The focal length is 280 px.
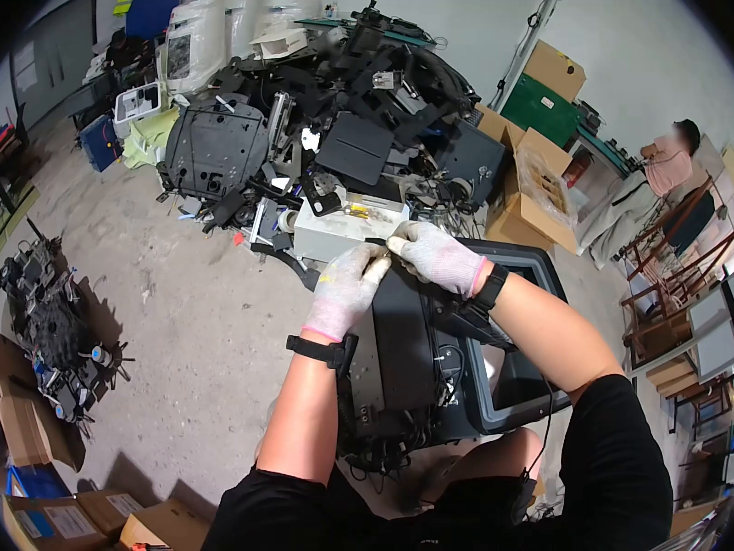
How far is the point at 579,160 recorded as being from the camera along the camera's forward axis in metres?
1.555

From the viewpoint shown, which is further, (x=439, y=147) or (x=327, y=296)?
(x=439, y=147)

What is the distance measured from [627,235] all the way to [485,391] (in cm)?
200.5

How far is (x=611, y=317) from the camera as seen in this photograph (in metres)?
1.346

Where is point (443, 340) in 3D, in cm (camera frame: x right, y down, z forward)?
(12.7, 10.7, 44.9)

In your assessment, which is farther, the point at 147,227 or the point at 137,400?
the point at 147,227

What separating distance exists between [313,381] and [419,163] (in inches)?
54.74

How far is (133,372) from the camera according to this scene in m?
0.750

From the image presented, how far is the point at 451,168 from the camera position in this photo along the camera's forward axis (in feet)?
4.900

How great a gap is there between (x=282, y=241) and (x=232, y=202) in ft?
1.043

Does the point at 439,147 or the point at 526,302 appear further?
the point at 439,147

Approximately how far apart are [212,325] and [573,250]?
1.556 meters

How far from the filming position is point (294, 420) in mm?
310

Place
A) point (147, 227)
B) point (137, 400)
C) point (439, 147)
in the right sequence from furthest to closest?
point (439, 147) → point (147, 227) → point (137, 400)

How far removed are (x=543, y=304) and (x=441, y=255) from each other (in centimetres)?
14.2

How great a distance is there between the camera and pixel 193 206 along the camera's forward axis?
1.180 metres

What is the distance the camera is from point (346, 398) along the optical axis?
26.88 inches

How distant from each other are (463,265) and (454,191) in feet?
4.015

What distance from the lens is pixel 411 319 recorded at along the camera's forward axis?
0.445 meters

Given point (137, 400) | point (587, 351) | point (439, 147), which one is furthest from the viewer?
point (439, 147)

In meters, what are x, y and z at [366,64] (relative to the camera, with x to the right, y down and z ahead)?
(-0.002, -0.997, 1.053)

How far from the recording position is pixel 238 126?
1.086 m

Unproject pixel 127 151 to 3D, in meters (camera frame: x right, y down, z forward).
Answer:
(-1.625, -0.890, 1.255)
